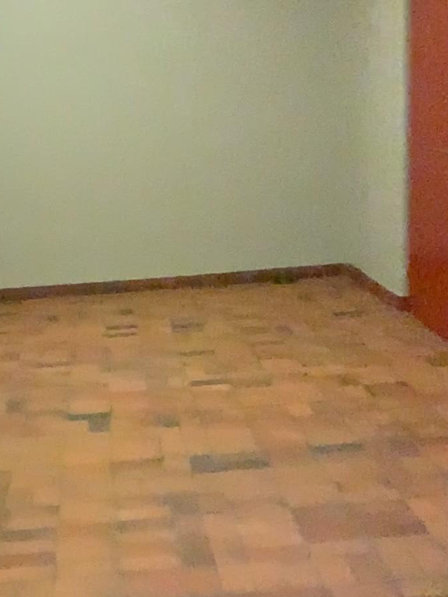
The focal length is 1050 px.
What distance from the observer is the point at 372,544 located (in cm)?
331

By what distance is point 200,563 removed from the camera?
10.5ft

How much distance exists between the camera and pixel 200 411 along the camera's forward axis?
186 inches

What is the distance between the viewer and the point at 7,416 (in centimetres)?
476

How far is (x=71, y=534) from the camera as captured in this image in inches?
136

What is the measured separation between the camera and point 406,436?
4.31 m
